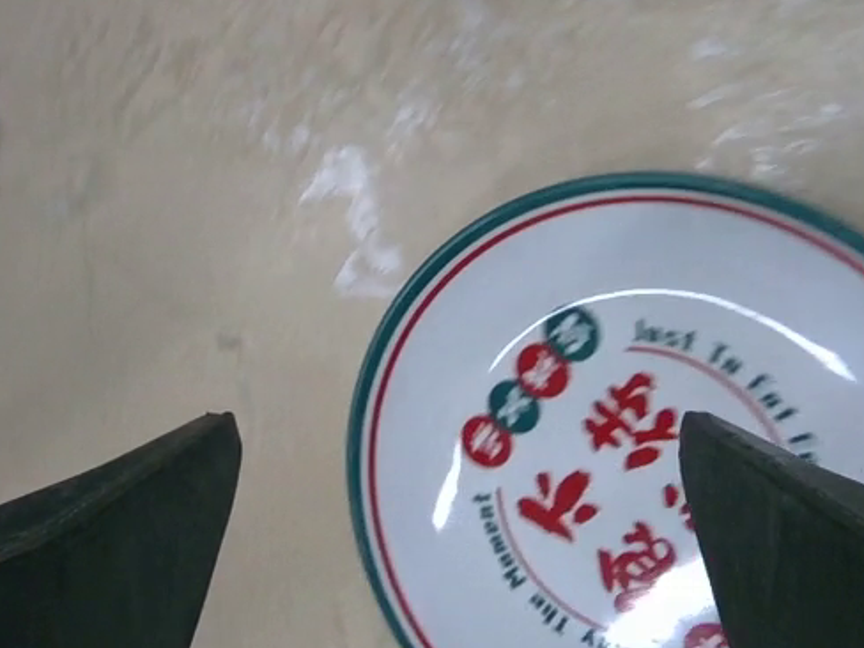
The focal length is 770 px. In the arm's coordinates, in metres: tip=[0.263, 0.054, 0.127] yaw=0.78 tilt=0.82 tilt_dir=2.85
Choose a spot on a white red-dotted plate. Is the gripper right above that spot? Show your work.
White red-dotted plate: at (834, 356)
Where the gripper would land: (608, 344)
Offset right in the picture ~ 0.065 m
Offset up in the picture ~ 0.002 m
Picture right, in the arm's axes = (cos(yaw), sin(yaw)) = (cos(0.78), sin(0.78)) = (0.711, 0.703)
Picture up, in the arm's axes = (-sin(yaw), cos(yaw)) = (-0.703, 0.711)
Move = offset right * picture right + offset up * picture up = 0.065 * (0.711, 0.703) + 0.002 * (-0.703, 0.711) = (0.045, 0.047) m
Target = tip + move = (0.263, 0.054) + (0.045, 0.047) = (0.308, 0.101) m
Distance to move = sqrt(0.045**2 + 0.047**2) = 0.065 m
Lined up (within 0.02 m)? 0.065 >= 0.02, so no
